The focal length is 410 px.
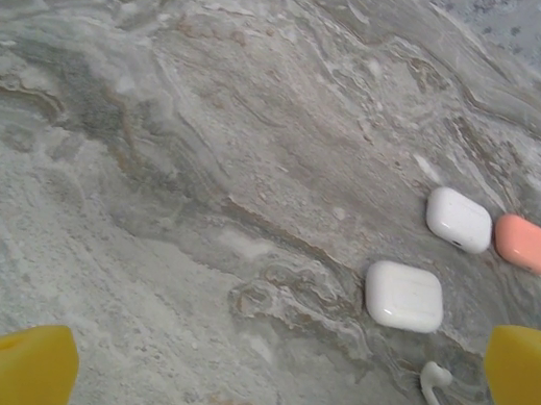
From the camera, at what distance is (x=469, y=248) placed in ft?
1.093

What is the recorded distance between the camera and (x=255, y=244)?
0.881ft

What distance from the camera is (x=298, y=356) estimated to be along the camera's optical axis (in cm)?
25.1

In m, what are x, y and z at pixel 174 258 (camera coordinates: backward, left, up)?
(-0.243, 0.057, -0.033)

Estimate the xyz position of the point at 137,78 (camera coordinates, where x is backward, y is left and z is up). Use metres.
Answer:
(-0.280, 0.092, 0.086)

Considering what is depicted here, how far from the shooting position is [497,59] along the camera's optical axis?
0.505m

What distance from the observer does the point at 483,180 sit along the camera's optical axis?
39.3 centimetres

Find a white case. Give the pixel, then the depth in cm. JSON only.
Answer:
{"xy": [404, 296], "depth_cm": 27.5}

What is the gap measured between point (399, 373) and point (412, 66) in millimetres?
301

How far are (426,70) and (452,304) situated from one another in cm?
24.7

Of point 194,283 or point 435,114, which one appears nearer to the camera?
point 194,283

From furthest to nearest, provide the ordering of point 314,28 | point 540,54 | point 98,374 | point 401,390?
point 540,54
point 314,28
point 401,390
point 98,374

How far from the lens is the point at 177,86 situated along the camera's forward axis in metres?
0.291

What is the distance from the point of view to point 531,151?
0.449 metres

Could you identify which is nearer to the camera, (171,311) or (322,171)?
(171,311)

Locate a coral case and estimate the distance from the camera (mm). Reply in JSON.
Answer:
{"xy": [526, 243], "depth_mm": 349}

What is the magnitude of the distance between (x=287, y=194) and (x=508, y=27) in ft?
1.482

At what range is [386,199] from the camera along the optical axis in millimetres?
332

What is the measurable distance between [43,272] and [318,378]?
0.552 ft
